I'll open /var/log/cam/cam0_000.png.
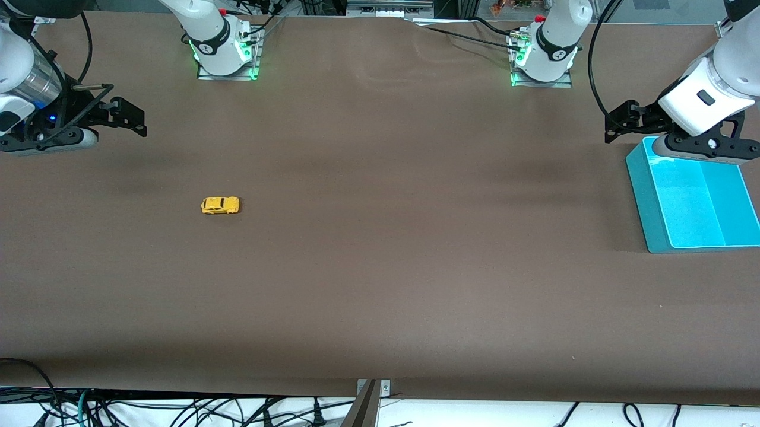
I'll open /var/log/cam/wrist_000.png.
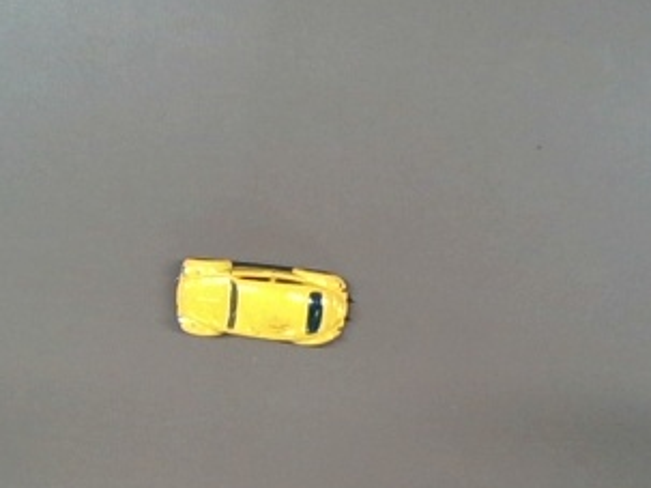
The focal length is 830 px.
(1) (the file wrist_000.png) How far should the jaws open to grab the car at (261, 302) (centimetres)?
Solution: 4.4
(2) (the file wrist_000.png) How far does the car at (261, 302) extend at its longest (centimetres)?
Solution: 10.8
